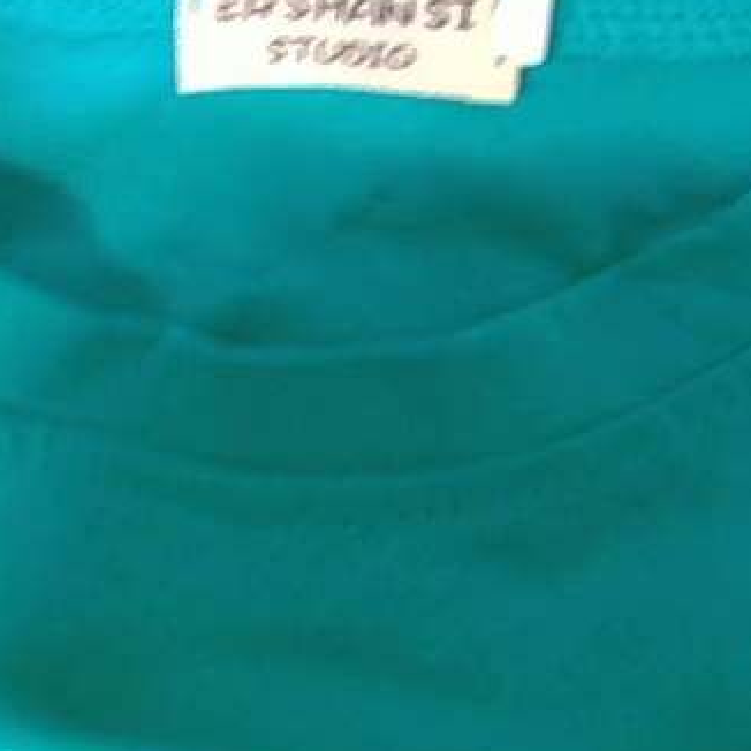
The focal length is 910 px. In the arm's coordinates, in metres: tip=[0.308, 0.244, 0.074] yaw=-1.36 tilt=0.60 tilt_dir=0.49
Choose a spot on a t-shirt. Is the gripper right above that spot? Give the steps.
T-shirt: pixel (369, 452)
Spot straight below the gripper: (411, 560)
Offset right in the image: about -0.005 m
Offset up in the image: about 0.015 m
Image right, in the arm's axes = (cos(yaw), sin(yaw)) = (cos(-1.36), sin(-1.36)) = (0.209, -0.978)
Image up, in the arm's axes = (-sin(yaw), cos(yaw)) = (0.978, 0.209)
Move = offset right * image right + offset up * image up = -0.005 * (0.209, -0.978) + 0.015 * (0.978, 0.209) = (0.014, 0.008) m
Target = tip + move = (0.308, 0.244) + (0.014, 0.008) = (0.322, 0.252) m
Length of the move = sqrt(0.014^2 + 0.008^2) = 0.016 m
Lined up (within 0.02 m)? 0.016 < 0.02, so yes
